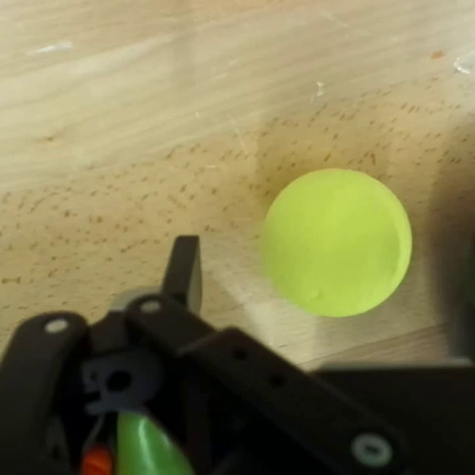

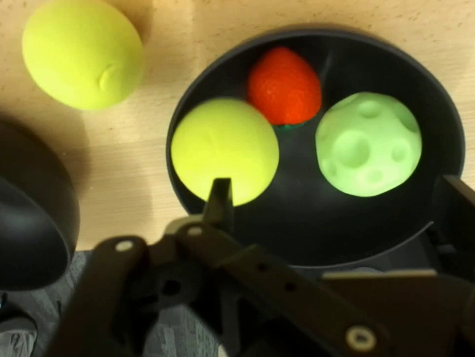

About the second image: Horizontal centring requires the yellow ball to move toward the right.
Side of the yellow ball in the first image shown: right.
